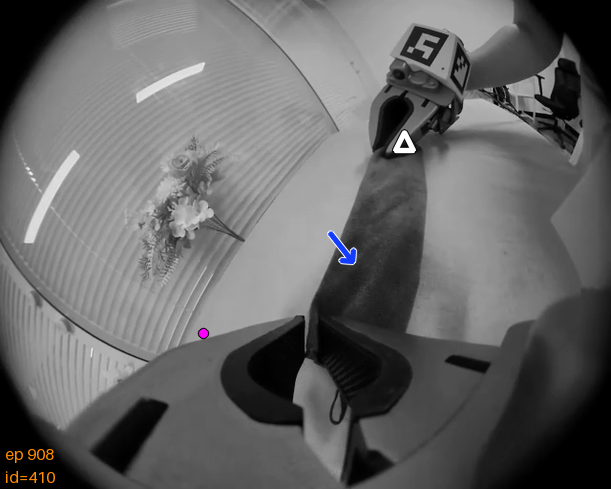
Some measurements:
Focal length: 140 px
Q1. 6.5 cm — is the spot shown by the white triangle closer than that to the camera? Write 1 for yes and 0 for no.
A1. 0

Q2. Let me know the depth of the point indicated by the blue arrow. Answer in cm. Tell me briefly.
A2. 13.6 cm.

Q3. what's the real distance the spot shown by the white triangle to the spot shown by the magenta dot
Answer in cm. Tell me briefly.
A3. Around 45.7 cm, point to point.

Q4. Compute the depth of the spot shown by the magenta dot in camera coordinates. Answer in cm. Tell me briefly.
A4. About 21.2 cm from the camera.

